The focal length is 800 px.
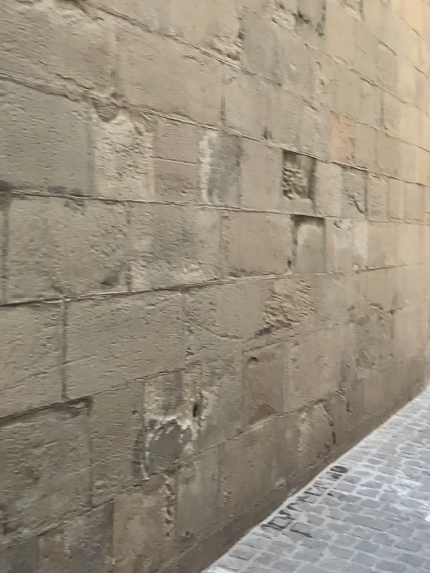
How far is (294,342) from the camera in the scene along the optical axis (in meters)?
3.95

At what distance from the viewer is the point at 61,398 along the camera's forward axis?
2.36 m

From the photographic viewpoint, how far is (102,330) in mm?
2524

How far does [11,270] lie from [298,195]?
6.75 ft

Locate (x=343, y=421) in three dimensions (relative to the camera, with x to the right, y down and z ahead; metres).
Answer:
(0.74, 0.78, 4.63)

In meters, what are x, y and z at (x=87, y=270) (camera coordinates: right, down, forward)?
(-0.38, -0.05, 2.45)

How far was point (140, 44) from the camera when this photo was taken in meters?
2.66

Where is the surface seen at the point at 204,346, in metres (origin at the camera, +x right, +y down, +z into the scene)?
(-0.04, 0.23, 3.12)

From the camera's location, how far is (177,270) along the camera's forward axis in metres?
2.92

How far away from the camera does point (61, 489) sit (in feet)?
7.80

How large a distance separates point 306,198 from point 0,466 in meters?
2.32

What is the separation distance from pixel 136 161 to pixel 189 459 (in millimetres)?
1133

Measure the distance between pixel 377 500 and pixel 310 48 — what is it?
2.28 metres

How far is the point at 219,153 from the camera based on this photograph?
3.17 m

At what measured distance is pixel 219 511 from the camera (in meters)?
3.30

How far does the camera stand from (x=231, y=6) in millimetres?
3233
